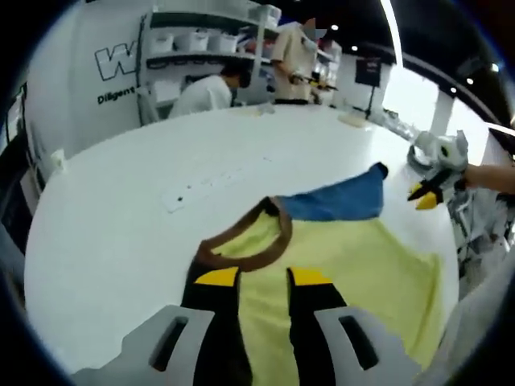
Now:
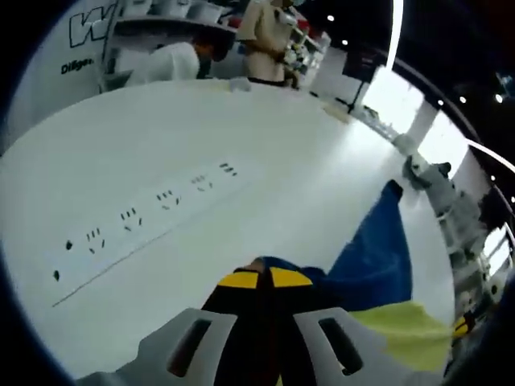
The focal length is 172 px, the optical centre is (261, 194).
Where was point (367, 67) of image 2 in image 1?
[372, 71]
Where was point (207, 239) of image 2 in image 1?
[262, 184]
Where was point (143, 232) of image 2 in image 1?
[231, 183]
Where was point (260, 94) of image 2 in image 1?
[285, 114]
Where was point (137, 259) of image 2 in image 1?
[229, 192]
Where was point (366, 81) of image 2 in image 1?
[376, 85]
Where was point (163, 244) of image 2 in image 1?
[242, 186]
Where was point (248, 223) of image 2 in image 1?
[280, 180]
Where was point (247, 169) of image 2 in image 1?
[279, 160]
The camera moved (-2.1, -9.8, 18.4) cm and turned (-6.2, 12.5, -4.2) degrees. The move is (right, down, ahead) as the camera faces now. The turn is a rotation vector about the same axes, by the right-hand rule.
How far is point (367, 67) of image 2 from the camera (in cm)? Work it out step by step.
Same point in image 1: (372, 71)
Lens distortion: too large to triangulate
Depth by eye ≈ 111.8 cm
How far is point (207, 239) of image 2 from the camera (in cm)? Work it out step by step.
Same point in image 1: (262, 184)
Lens distortion: small
With the camera's turn undone = (262, 184) rotated by (6.2, -12.5, 4.2) degrees = (225, 163)
Parallax in y = 163 − 239 = -76 px
Pixels from centre = 163 − 194 = -31 px
Depth = (focal length × move down − pixels from centre × move ahead) / parallax = (172 × (-9.8) − (-31) × 18.4) / (-76) = (-1685.6 − (-570.4)) / (-76) = -1115.2 / (-76) = 14.7 cm
